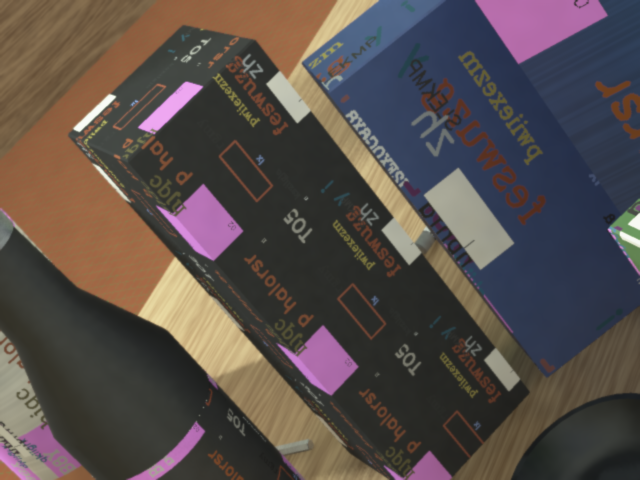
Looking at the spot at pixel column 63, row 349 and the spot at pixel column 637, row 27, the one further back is the spot at pixel column 63, row 349.
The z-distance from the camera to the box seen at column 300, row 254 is 610 mm.
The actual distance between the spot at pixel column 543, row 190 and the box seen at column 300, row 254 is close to 107 mm.
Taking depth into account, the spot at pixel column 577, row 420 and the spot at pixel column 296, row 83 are 501 mm apart.
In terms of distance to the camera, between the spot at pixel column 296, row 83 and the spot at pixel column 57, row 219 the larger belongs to the spot at pixel column 57, row 219.
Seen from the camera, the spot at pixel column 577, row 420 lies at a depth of 619 mm.
